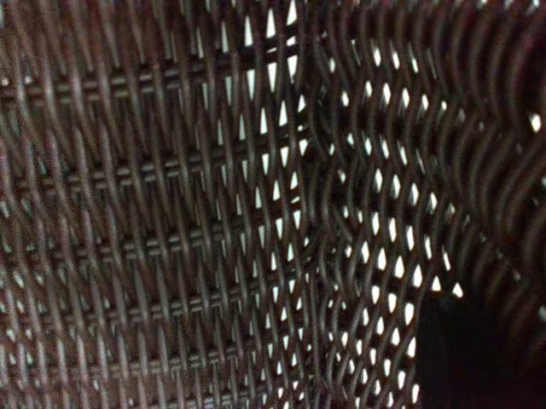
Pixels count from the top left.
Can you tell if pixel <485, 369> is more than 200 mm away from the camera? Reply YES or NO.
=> NO
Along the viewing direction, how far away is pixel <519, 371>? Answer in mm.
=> 96 mm
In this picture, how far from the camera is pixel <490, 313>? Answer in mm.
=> 112 mm
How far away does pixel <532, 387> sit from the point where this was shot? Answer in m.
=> 0.091 m
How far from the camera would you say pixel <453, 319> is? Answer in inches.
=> 4.3 in
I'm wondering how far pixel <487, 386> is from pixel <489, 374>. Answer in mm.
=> 5 mm
